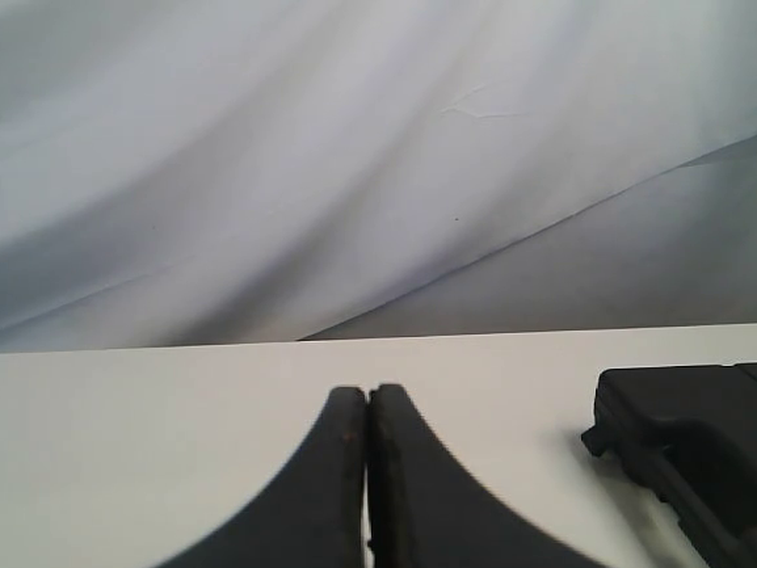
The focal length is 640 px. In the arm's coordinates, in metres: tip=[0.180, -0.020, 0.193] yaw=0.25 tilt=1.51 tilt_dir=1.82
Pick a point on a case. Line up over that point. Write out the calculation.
Case: at (706, 447)
Going straight down, the gripper lands: below the picture
Error right in the picture ≈ 0.228 m
Error up in the picture ≈ 0.257 m
Picture right, in the arm's axes = (cos(yaw), sin(yaw)) = (cos(0.25), sin(0.25)) = (0.969, 0.247)
Picture up, in the arm's axes = (-sin(yaw), cos(yaw)) = (-0.247, 0.969)
Move = error right × picture right + error up × picture up = 0.228 × (0.969, 0.247) + 0.257 × (-0.247, 0.969) = (0.157, 0.305) m
New position = tip + move = (0.180, -0.020) + (0.157, 0.305) = (0.337, 0.285) m
Distance to move = √(0.157² + 0.305²) = 0.343 m
Already lined up (within 0.02 m)? 0.343 ≥ 0.02, so no
